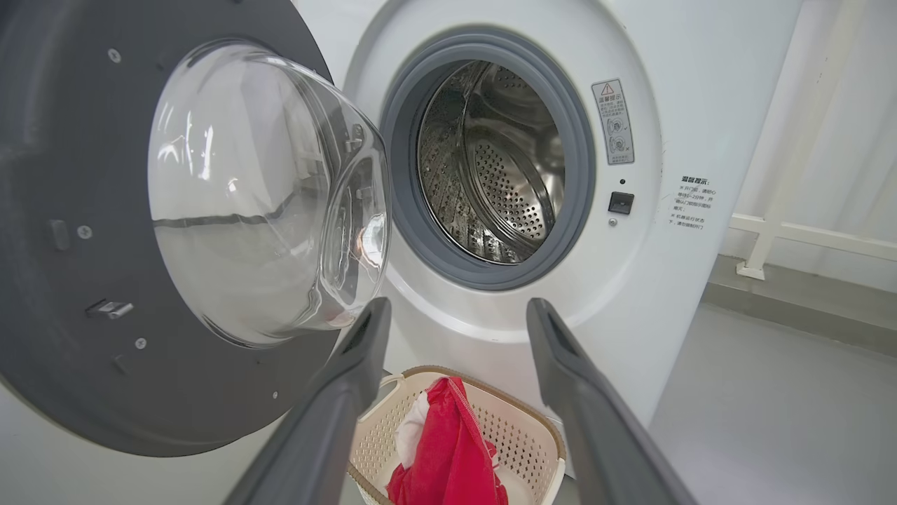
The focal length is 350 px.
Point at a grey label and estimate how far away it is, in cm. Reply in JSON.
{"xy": [613, 121], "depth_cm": 33.8}
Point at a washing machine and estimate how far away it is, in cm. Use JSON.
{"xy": [701, 92], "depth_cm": 27.7}
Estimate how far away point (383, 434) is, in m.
0.536
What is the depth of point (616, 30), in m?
0.300
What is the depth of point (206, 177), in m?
0.245
